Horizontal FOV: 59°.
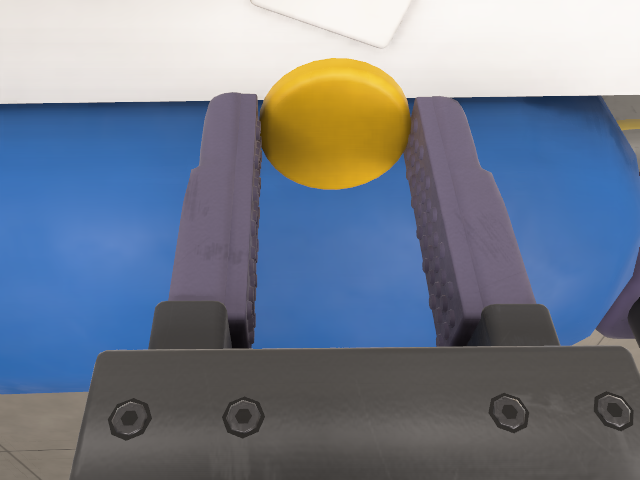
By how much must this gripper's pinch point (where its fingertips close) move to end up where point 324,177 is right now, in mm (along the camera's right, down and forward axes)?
(-2, 11, 6)

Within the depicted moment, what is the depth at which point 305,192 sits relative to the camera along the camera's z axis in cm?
20.5

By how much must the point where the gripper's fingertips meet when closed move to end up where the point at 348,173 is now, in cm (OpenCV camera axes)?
(0.3, 1.1, 0.6)

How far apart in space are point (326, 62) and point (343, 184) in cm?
3.1

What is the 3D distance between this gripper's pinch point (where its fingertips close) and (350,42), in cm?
8.3

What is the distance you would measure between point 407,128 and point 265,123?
0.102 ft

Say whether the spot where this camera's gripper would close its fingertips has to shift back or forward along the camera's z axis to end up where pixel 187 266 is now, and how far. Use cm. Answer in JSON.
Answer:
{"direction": "back", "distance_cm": 3.7}

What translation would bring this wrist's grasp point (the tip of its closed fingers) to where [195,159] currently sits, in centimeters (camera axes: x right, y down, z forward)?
(-4.9, -0.3, 7.9)

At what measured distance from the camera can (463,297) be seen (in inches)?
3.56

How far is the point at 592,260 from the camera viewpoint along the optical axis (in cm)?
21.7

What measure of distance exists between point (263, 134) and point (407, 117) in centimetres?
3.1

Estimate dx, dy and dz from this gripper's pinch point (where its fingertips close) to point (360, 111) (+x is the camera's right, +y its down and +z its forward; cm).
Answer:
(0.5, -0.1, -0.8)

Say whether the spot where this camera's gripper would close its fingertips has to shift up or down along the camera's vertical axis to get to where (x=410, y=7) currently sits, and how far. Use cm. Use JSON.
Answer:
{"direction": "up", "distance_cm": 5.2}

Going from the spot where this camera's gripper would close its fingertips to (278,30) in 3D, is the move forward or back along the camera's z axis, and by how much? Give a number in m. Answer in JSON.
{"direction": "forward", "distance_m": 0.066}

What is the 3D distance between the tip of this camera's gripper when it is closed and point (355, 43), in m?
0.08

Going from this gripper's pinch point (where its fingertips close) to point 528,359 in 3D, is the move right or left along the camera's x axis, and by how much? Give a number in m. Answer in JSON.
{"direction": "right", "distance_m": 0.023}

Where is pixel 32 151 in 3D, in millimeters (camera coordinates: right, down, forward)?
(-105, -32, 206)

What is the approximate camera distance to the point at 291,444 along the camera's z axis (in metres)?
0.06

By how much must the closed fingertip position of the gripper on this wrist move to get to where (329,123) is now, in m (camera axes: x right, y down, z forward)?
(-0.001, 0.001, -0.006)

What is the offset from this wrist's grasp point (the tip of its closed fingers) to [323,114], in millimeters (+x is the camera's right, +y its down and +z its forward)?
(-2, 0, -8)
